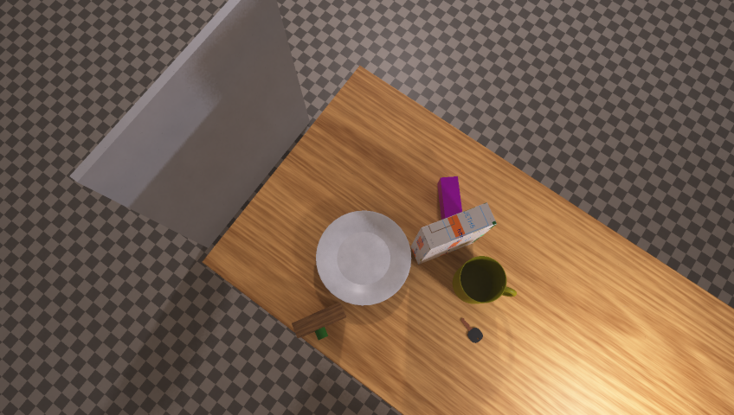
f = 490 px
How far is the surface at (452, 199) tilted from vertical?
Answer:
90°.
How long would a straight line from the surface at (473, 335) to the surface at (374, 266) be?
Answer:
23.8 cm.
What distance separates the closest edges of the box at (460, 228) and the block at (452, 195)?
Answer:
1.0 cm.
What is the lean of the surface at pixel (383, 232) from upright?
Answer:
67°.
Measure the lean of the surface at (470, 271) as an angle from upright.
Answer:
90°.
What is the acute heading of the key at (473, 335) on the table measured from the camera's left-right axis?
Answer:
52°.
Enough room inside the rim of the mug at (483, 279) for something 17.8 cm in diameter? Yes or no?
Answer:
No.
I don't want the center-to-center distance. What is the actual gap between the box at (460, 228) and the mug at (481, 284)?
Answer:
3.3 cm.
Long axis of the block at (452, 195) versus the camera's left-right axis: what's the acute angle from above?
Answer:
86°.
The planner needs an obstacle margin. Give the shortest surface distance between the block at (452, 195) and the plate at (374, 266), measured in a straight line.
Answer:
8.4 cm.
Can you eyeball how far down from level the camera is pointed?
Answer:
76°.
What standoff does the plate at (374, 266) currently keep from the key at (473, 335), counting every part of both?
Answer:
13.6 cm.
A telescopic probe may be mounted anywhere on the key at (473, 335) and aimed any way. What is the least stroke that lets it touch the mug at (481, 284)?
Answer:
3.2 cm.
